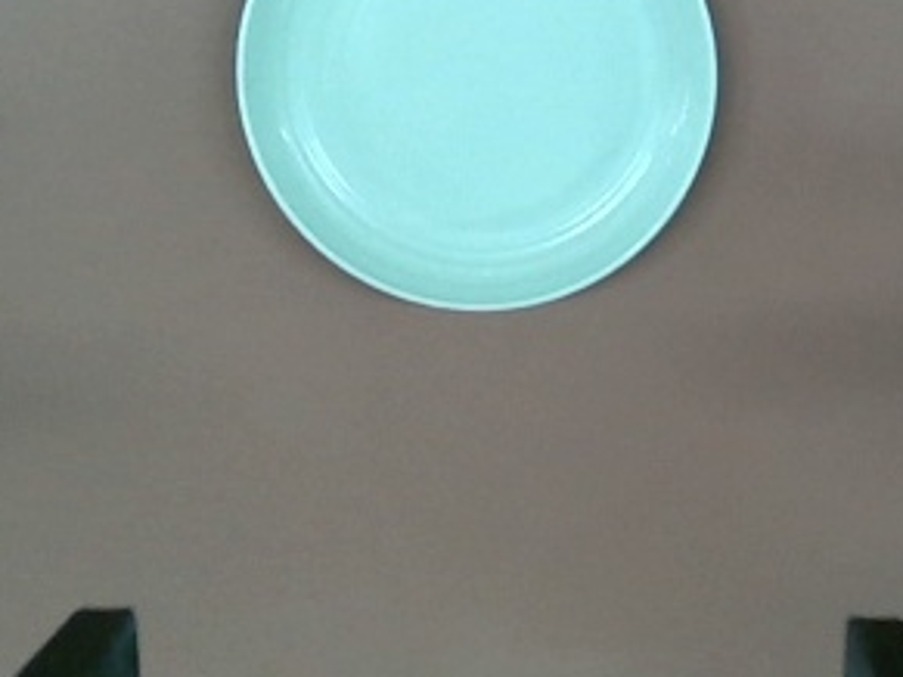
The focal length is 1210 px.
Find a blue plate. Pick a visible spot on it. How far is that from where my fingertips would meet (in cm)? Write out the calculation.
Where the fingertips would meet: pixel (503, 644), depth ≈ 16.4 cm
Blue plate: pixel (482, 63), depth ≈ 51.5 cm
Ahead = object depth - fingertip depth = 51.5 - 16.4 = 35.1 cm
Right of the fingertips ≈ -3.2 cm
Down from the fingertips ≈ -12.1 cm
Straight-line distance = √(ahead² + right² + down²) = √(35.1² + (-3.2)² + (-12.1)²) = 37.3 cm
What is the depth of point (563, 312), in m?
0.55
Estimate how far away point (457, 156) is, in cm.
52.5
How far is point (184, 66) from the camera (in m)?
0.52
